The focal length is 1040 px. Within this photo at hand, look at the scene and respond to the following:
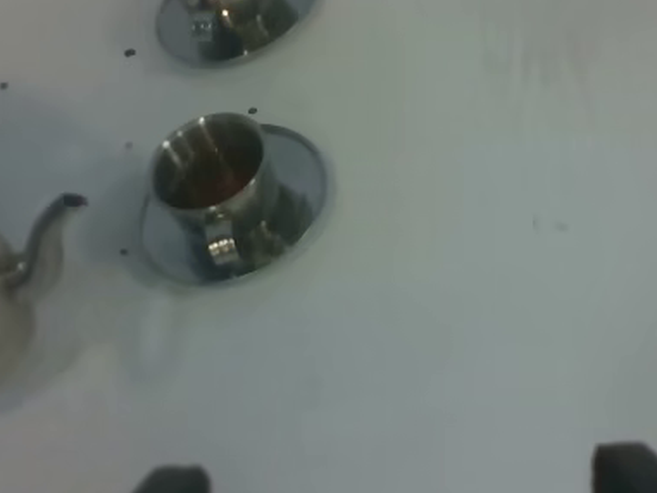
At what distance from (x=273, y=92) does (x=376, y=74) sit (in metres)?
0.057

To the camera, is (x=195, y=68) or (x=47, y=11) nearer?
(x=195, y=68)

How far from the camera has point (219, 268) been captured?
0.476 metres

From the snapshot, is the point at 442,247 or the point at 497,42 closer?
the point at 442,247

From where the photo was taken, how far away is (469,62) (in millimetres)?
527

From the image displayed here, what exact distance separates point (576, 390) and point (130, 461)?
185 mm

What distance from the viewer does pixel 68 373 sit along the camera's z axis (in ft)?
1.557

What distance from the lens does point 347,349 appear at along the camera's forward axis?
442 millimetres

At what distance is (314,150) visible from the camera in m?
0.516

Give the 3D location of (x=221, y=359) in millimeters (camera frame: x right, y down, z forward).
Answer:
(-47, 50, 457)

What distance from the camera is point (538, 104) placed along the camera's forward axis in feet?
1.634

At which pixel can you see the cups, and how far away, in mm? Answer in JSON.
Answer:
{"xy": [218, 174], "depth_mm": 476}

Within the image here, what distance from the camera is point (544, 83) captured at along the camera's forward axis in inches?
19.90

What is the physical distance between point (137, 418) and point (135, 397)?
0.43 inches

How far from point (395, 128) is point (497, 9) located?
0.092 m

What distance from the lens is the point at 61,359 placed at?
18.91 inches

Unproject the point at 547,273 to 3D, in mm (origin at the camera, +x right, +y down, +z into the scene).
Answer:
(93, 11, 439)

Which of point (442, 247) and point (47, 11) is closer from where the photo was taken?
point (442, 247)
